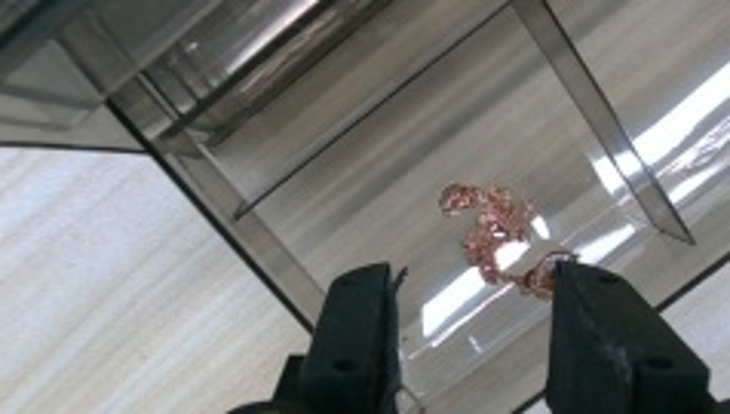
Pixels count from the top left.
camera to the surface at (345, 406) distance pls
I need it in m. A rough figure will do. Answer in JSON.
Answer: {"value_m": 0.07}
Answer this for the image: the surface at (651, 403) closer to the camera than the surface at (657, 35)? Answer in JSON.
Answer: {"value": true}
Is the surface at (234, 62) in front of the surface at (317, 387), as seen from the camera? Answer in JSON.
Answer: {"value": false}
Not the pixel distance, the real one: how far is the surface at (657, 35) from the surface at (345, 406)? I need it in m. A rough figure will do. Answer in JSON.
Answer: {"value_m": 0.15}
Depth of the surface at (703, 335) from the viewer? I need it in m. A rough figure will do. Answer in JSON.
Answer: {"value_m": 0.18}
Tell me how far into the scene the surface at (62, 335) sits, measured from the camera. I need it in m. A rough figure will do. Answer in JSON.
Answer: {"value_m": 0.19}
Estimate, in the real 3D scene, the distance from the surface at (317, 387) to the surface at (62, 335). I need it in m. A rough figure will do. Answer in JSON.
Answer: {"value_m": 0.14}
